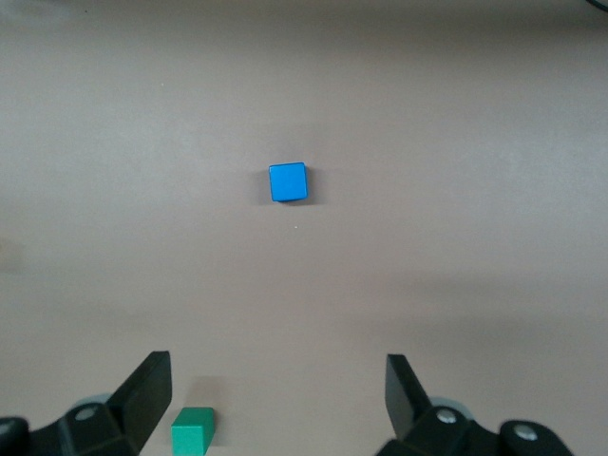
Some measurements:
| depth reading for point 406,220 | 55.7 cm |
| depth reading for point 351,179 | 55.4 cm |
| depth reading for point 501,175 | 54.7 cm |
| depth reading for point 251,390 | 59.0 cm |
| depth reading for point 539,319 | 56.5 cm |
| depth reading for point 531,134 | 54.1 cm |
| sensor-to-point 568,128 distance | 53.8 cm |
| point 251,390 to point 351,179 dist | 37.3 cm |
